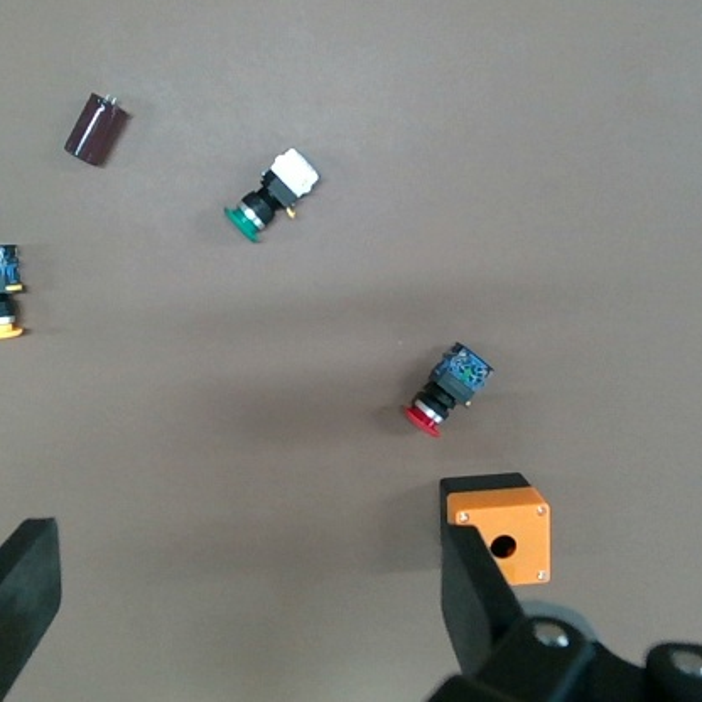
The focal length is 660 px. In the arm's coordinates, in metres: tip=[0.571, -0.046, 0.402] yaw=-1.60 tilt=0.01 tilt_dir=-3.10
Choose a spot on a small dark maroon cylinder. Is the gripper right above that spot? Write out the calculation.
Small dark maroon cylinder: pixel (102, 120)
Spot straight below the gripper: (282, 309)
Error right in the image ≈ -0.141 m
Error up in the image ≈ 0.157 m
Image right, in the arm's axes = (cos(yaw), sin(yaw)) = (cos(-1.60), sin(-1.60)) = (-0.029, -1.000)
Image up, in the arm's axes = (-sin(yaw), cos(yaw)) = (1.000, -0.029)
Move = error right × image right + error up × image up = -0.141 × (-0.029, -1.000) + 0.157 × (1.000, -0.029) = (0.161, 0.136) m
Target = tip + move = (0.571, -0.046) + (0.161, 0.136) = (0.732, 0.090) m
Distance to move = √(0.161² + 0.136²) = 0.211 m
Lined up (within 0.02 m)? 0.211 ≥ 0.02, so no
